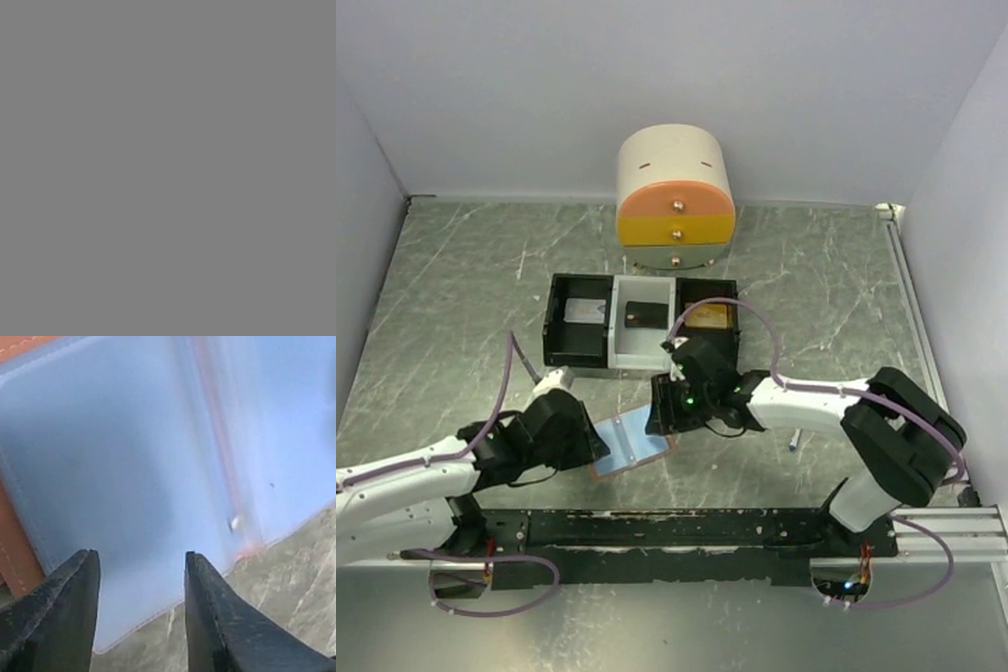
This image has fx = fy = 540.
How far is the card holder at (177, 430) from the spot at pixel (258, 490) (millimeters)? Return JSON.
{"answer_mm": 43}
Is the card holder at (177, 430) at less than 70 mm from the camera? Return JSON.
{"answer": false}
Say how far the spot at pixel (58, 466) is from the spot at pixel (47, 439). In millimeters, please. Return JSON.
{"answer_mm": 8}
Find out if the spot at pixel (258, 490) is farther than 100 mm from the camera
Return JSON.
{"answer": true}
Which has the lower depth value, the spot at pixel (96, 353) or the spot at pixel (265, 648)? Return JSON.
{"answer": "spot at pixel (265, 648)"}
